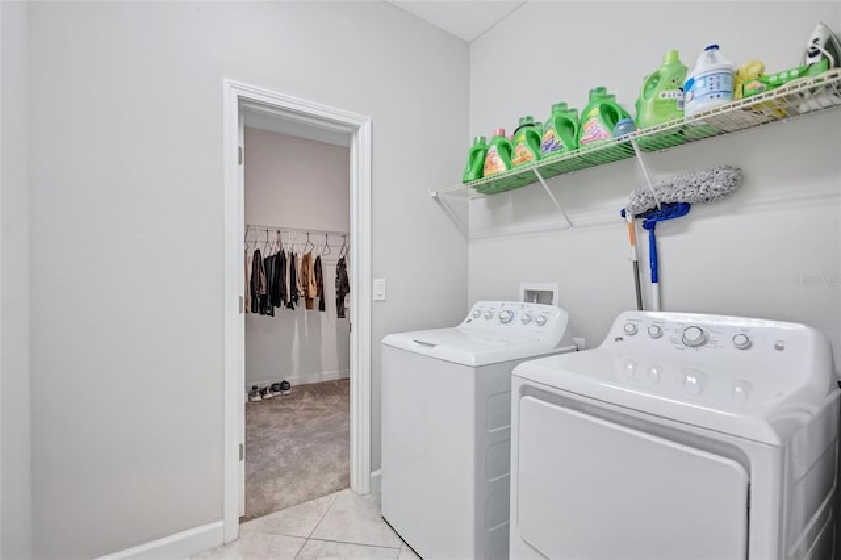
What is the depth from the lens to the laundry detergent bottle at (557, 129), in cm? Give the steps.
Opposite edges: (559, 102), (559, 154)
Physical span across the view ≈ 23.1 cm
Span in the image = 154 - 102 = 52 px
Focal length ≈ 380 px
Depth = focal length × physical span / span in the image = 380 × 23.1 / 52 = 168.8 cm
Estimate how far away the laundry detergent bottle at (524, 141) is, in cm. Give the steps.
Opposite edges: (527, 115), (525, 163)
Physical span across the view ≈ 23.2 cm
Span in the image = √((527 - 525)² + (163 - 115)²) = 48 px
Depth = focal length × physical span / span in the image = 380 × 23.2 / 48 = 183.7 cm
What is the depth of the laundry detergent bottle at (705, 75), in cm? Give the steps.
Opposite edges: (708, 45), (708, 109)
Physical span across the view ≈ 20.0 cm
Span in the image = 109 - 45 = 64 px
Depth = focal length × physical span / span in the image = 380 × 20.0 / 64 = 118.8 cm
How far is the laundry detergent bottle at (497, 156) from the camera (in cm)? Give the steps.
Opposite edges: (498, 128), (496, 174)
Physical span across the view ≈ 24.1 cm
Span in the image = √((498 - 496)² + (174 - 128)²) = 46 px
Depth = focal length × physical span / span in the image = 380 × 24.1 / 46 = 199.1 cm
